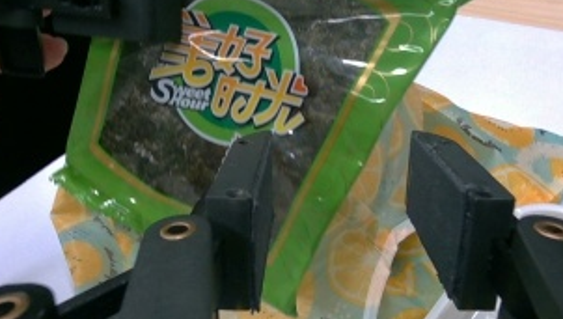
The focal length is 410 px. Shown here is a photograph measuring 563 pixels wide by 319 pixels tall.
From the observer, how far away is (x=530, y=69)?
1.051ft

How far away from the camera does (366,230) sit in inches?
8.07

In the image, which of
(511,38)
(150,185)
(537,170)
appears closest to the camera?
(150,185)

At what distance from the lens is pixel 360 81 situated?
12.0 centimetres

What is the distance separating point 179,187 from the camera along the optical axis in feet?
0.50

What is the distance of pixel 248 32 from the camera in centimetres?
13.0

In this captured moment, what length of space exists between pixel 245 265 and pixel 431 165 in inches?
1.75

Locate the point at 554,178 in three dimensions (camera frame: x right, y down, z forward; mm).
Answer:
(167, 12, 238)

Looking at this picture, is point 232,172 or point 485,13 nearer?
point 232,172

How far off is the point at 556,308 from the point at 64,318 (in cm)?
7.0

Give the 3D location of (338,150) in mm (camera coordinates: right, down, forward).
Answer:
(18, -3, 128)

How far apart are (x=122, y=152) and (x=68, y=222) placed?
17.5cm

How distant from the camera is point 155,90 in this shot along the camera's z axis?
5.78 inches

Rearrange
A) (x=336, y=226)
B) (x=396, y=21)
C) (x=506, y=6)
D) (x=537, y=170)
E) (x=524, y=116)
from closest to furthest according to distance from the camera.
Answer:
(x=396, y=21) < (x=336, y=226) < (x=537, y=170) < (x=524, y=116) < (x=506, y=6)

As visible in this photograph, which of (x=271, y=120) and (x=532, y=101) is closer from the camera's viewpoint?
(x=271, y=120)

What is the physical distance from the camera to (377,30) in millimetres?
116

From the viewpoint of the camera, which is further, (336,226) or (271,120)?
(336,226)

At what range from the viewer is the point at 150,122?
150 mm

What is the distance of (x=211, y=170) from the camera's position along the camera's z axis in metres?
0.15

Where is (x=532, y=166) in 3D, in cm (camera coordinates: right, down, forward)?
(15.7, 0.5, 24.4)

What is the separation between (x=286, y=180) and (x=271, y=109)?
0.080 feet

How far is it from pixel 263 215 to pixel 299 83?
59 mm

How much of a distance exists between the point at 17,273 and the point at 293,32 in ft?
1.18
